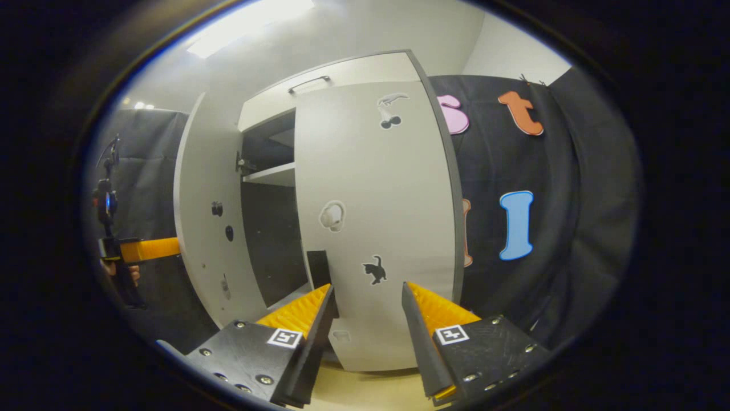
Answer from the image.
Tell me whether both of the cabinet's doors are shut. No, the left door is standing open.
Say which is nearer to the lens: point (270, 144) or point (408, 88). point (408, 88)
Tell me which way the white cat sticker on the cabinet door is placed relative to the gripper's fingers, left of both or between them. The cat sticker is black, not white, and it appears between the two fingers.
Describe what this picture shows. A fisheye view shows a two-fingered black and orange gripper in front of a pale cabinet with its left door open and stickers on its doors, with colourful letters on a black cloth to the right.
